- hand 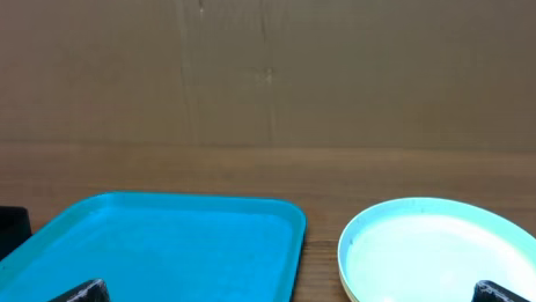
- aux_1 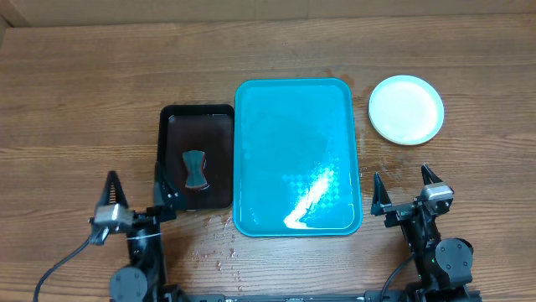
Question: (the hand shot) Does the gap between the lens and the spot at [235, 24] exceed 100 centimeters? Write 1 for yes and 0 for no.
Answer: 0

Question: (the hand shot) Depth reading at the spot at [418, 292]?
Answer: Looks like 31.5 centimeters.

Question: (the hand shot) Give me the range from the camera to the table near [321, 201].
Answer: Maybe 47.7 centimeters.

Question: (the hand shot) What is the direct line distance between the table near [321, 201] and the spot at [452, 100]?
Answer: Somewhere around 27.1 centimeters.

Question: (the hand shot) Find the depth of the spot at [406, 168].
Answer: It's 54.2 centimeters away.

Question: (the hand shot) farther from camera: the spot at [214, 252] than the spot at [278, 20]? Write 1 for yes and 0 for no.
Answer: 0

